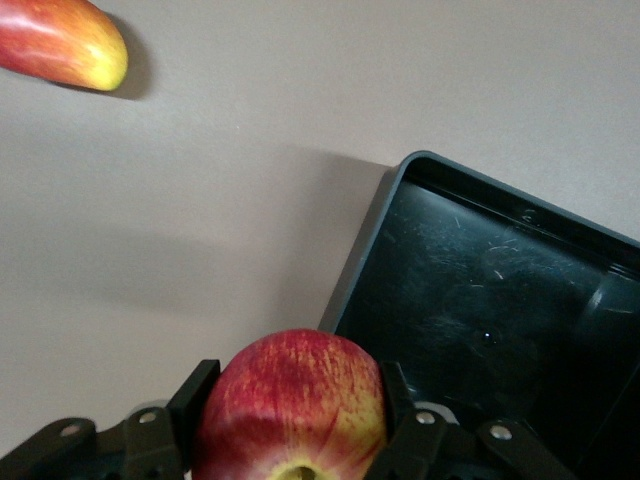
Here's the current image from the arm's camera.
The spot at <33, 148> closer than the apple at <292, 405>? no
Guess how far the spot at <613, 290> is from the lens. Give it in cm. 35.3 cm
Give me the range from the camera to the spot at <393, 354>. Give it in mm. 364 mm
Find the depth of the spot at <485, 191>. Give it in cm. 26.5 cm
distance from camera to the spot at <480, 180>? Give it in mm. 233 mm
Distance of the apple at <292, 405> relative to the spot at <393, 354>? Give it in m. 0.269 m
